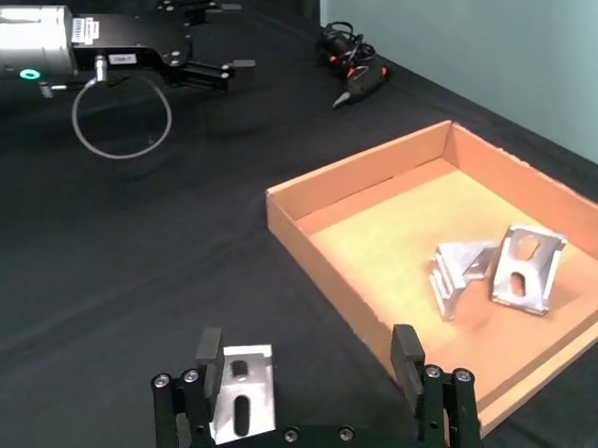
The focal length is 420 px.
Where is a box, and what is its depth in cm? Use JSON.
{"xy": [364, 221], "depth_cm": 35.1}
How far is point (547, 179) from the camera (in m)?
0.333
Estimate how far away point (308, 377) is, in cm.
25.0
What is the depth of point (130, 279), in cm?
30.5
